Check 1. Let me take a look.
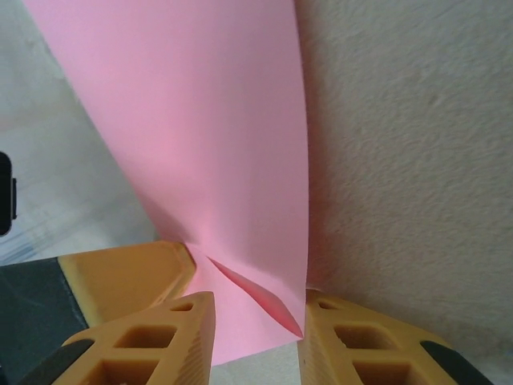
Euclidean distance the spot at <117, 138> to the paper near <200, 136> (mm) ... 57
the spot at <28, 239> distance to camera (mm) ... 527
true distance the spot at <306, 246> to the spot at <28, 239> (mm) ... 593
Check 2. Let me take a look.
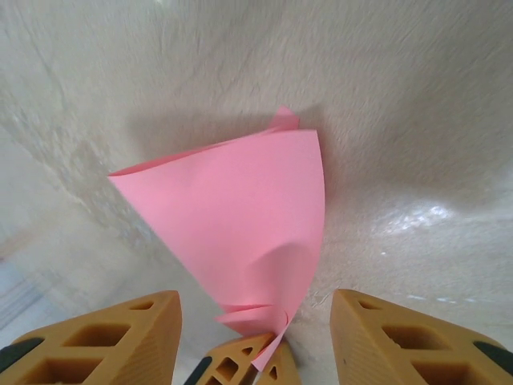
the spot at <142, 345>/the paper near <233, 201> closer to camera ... spot at <142, 345>
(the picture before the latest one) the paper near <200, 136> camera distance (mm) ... 97
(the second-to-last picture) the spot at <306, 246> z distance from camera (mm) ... 91
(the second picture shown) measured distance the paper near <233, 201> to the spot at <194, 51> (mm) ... 59
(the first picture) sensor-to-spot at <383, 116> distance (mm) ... 60
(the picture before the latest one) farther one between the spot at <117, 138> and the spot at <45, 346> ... spot at <117, 138>
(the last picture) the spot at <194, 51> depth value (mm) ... 109
